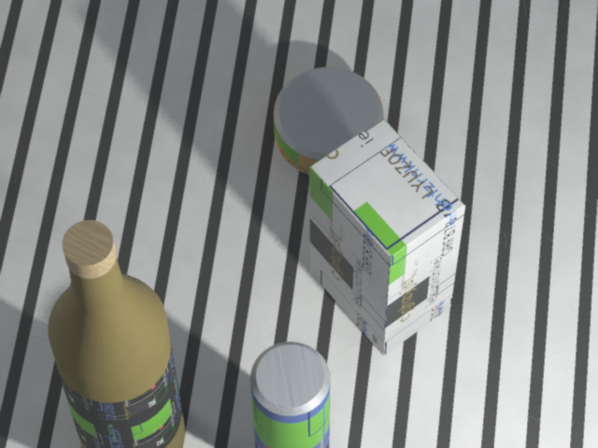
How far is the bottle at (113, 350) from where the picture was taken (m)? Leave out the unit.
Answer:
1.15
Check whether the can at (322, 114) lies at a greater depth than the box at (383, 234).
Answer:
yes
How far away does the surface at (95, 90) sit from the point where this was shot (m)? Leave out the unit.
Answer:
1.49
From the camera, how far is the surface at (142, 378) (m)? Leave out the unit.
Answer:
1.18
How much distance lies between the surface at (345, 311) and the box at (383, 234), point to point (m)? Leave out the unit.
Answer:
0.16
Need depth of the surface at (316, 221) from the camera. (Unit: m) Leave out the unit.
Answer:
1.33
